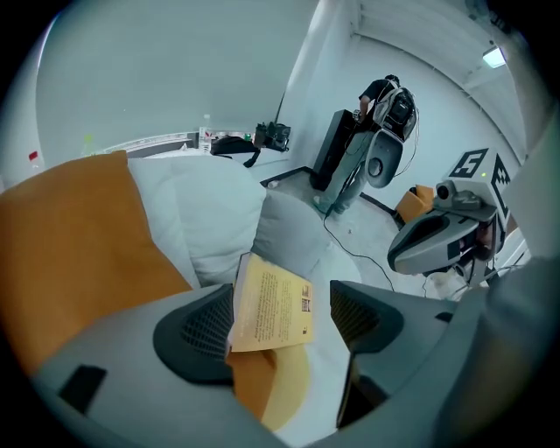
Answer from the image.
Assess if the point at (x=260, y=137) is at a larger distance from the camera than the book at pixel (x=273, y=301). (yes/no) yes
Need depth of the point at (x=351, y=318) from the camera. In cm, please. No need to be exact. 6 centimeters
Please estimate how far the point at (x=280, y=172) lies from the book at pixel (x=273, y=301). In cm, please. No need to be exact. 149 centimeters
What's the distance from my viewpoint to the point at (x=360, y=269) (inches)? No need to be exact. 34 inches
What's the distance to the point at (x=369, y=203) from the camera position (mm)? 2052 millimeters
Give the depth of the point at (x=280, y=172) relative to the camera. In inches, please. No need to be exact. 60 inches
